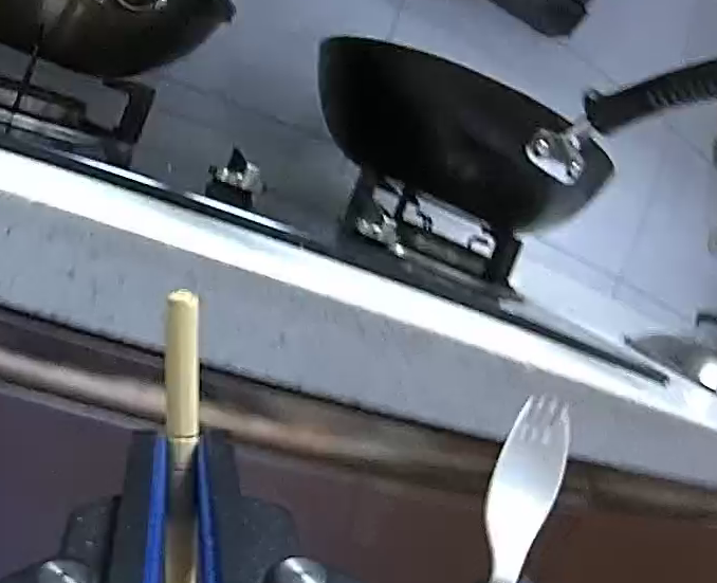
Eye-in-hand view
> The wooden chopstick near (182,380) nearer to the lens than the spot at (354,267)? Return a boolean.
True
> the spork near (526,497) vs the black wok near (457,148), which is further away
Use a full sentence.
Depth comparison of the spork near (526,497) and the black wok near (457,148): the farther is the black wok.
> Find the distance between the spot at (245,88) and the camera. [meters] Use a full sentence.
From the viewpoint of this photo, the spot at (245,88) is 0.787 metres away.
